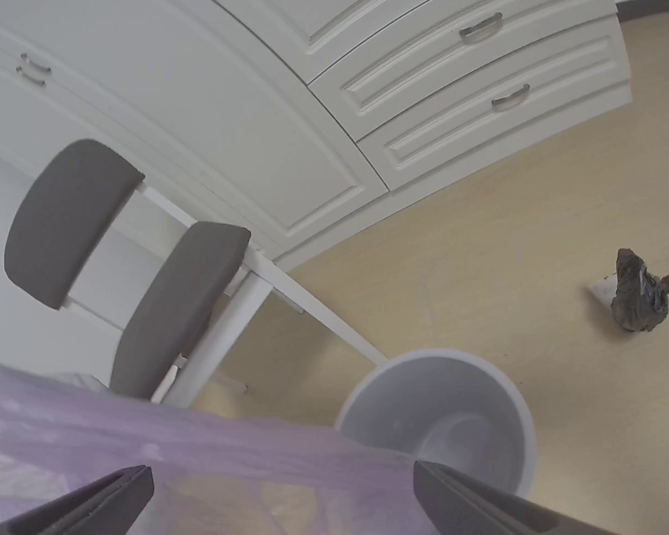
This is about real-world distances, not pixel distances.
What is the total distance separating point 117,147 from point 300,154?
20.53 inches

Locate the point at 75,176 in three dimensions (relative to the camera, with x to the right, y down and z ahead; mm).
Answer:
(-534, -229, 456)

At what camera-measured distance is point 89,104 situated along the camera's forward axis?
1.787 feet

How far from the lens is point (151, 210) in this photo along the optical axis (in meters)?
0.82

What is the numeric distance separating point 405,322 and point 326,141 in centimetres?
48.3

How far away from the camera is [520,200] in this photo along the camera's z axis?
650mm

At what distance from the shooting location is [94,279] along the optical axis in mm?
876

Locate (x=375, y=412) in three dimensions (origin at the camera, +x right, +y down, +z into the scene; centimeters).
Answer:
(6.2, 19.1, 35.4)

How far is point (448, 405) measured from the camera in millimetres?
405

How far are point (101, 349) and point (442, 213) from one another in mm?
1220

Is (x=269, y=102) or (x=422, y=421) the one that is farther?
(x=269, y=102)

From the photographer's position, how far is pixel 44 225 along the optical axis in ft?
1.39

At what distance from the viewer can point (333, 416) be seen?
59.5 centimetres

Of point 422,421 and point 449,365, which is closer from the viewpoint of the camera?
point 449,365

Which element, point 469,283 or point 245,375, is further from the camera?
point 245,375

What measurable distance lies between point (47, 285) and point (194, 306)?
47.2 centimetres

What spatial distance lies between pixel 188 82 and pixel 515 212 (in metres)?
0.81

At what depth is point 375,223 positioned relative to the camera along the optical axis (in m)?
0.93

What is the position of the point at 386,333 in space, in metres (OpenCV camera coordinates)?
(0.126, 0.149, 0.661)

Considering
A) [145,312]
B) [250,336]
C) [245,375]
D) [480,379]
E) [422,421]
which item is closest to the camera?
[480,379]

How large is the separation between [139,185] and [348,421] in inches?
25.28

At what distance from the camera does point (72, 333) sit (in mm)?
726

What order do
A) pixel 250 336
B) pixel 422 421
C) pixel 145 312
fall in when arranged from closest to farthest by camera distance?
pixel 422 421 → pixel 145 312 → pixel 250 336
